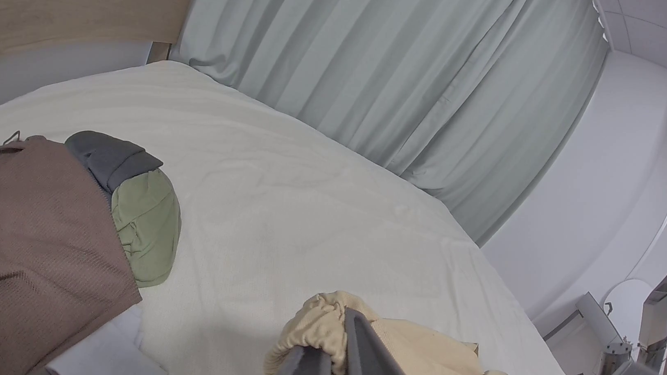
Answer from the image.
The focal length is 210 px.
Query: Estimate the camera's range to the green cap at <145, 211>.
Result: 189mm.
